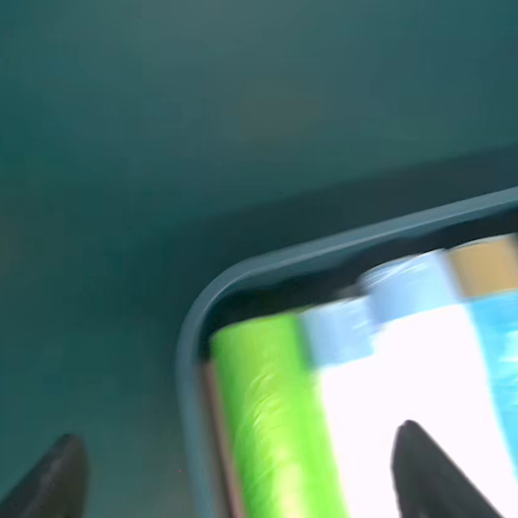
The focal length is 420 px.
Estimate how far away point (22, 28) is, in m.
0.354
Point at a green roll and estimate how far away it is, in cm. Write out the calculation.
Position in the image: (284, 458)
Edge pixels: (231, 445), (326, 425)
Size in the image = √((326 − 231)² + (445 − 425)²) = 97 px
True size ≈ 4.6 cm
Depth = focal length × true size ÷ size in the image = 420 × 4.6 ÷ 97 = 19.9 cm
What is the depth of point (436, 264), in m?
0.216
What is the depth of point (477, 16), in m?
0.365
